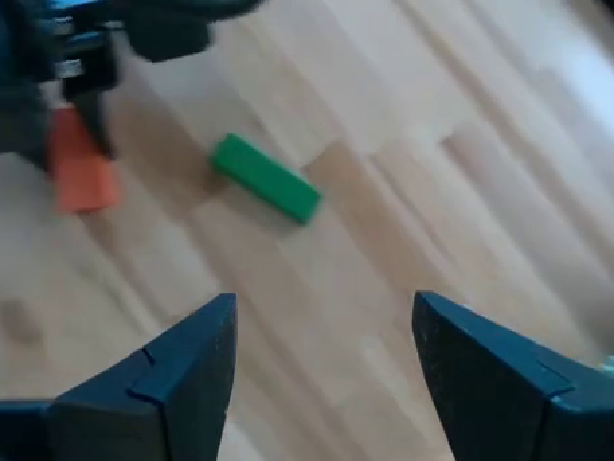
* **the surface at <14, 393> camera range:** 25.0 cm
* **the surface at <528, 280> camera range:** 31.7 cm
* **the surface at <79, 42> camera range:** 20.3 cm
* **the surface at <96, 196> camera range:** 26.0 cm
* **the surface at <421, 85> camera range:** 32.3 cm
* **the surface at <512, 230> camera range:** 32.0 cm
